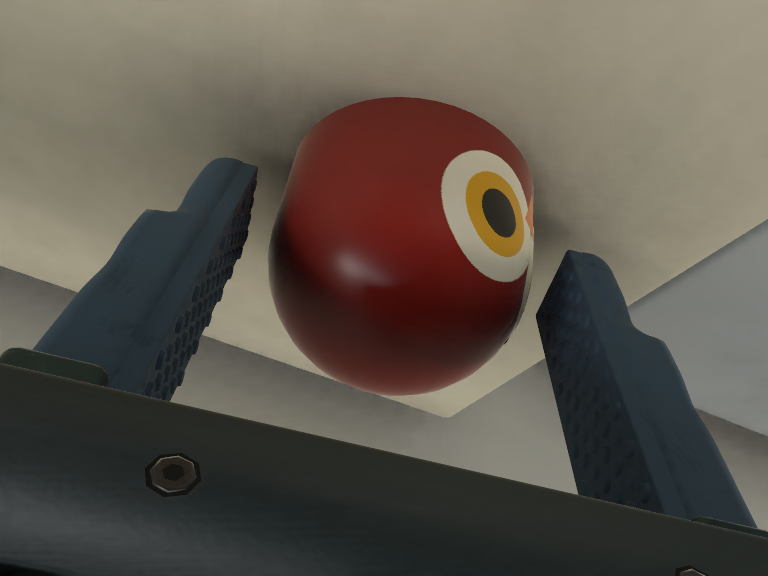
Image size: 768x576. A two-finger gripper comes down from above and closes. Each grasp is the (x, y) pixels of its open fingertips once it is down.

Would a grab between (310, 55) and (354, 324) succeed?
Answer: Yes

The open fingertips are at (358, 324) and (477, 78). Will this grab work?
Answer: Yes

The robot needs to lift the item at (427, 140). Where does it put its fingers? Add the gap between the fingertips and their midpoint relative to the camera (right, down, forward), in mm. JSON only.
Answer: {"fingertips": [[214, 151], [576, 299]], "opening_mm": 85, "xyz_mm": [5, -12, 139]}

